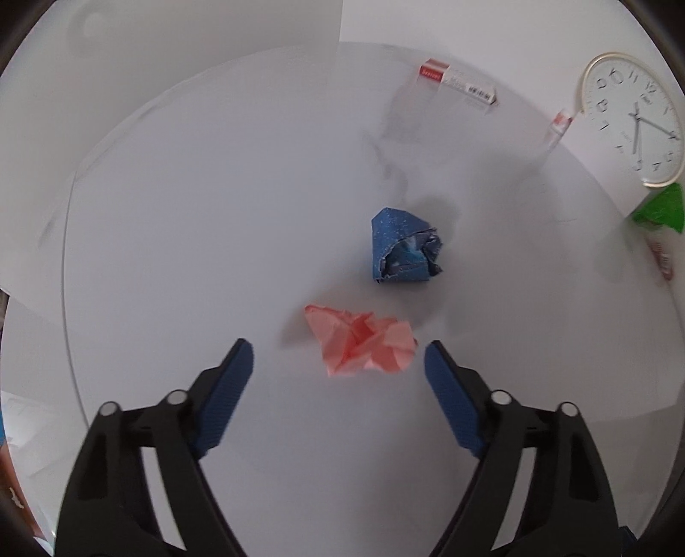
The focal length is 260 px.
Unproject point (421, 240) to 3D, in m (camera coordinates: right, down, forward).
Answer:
(0.045, -0.020, 0.135)

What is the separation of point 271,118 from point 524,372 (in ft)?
1.005

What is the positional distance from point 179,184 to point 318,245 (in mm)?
137

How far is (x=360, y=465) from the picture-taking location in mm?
109

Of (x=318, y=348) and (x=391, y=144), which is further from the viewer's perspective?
(x=391, y=144)

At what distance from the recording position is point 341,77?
0.281 metres

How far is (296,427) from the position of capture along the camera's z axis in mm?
116

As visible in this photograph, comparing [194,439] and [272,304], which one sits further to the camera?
[272,304]

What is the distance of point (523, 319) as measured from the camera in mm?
148

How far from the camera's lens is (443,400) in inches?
3.43

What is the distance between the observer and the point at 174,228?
0.534 feet

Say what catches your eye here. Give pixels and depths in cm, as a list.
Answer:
- pink paper wad (361, 344): 12.1 cm

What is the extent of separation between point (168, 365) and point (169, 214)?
113 mm

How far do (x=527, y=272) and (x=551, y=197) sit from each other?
13.3cm

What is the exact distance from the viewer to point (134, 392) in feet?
0.369

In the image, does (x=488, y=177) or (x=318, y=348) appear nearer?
(x=318, y=348)

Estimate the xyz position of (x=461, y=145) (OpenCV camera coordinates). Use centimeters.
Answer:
(12.7, -13.6, 22.6)

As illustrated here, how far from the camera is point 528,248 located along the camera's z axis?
0.574ft
